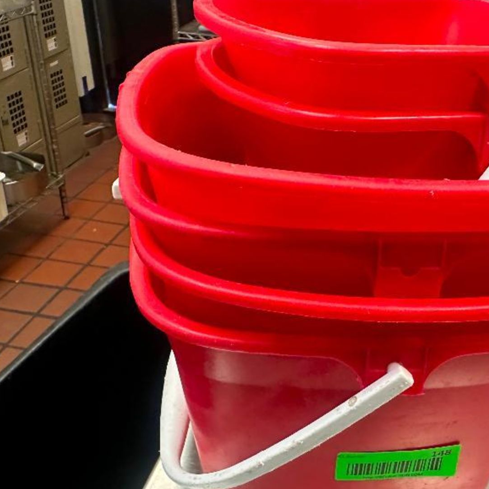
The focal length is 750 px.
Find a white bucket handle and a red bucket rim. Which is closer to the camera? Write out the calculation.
White bucket handle: at (277, 450), depth ≈ 39.3 cm
Red bucket rim: at (368, 186), depth ≈ 32.7 cm
Compare the depths: 32.7 < 39.3
Closer to the camera: red bucket rim
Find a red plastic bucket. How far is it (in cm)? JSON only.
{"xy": [359, 204], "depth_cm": 33.3}
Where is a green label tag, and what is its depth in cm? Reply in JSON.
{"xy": [398, 463], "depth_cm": 44.9}
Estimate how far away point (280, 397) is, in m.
0.412
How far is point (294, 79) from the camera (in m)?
0.424
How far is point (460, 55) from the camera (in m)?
0.401
